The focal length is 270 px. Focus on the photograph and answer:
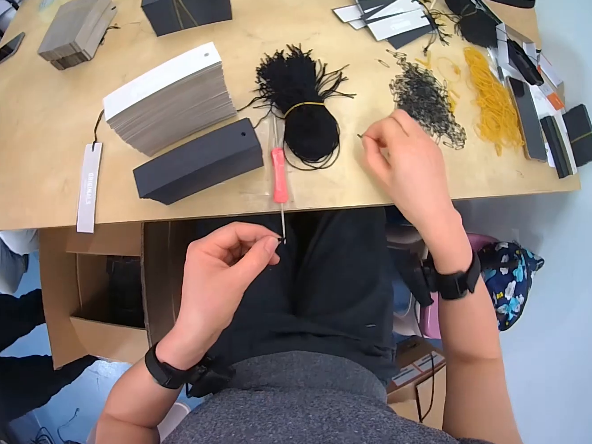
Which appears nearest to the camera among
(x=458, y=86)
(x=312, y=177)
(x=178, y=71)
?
(x=178, y=71)

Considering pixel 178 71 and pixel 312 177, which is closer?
pixel 178 71

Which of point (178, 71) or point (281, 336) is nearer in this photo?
point (178, 71)

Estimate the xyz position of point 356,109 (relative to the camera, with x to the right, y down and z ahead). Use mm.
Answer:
(80, -145, 326)

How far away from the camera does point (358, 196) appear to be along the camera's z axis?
32.0cm

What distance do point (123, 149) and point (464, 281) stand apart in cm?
44.7

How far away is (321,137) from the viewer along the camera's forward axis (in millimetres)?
312

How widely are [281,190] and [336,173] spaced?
6.9 cm

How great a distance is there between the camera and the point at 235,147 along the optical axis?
239 mm

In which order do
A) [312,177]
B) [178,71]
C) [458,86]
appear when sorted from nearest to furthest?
[178,71] < [312,177] < [458,86]

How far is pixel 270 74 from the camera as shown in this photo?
321 mm

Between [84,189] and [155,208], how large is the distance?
0.386 feet

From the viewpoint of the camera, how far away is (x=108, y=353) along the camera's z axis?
65.6cm

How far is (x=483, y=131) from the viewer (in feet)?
1.12

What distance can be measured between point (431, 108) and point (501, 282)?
0.45m

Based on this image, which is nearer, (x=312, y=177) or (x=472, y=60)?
(x=312, y=177)

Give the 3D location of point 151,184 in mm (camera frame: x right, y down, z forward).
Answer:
(-136, -35, 231)

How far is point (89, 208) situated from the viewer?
0.942ft

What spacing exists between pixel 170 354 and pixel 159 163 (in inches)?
7.46

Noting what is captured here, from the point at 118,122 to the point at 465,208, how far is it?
1088 mm

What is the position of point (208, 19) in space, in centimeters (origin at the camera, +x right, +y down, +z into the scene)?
(-12.6, -30.2, 31.0)

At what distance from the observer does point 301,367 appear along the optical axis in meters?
0.35

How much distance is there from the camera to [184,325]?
227mm
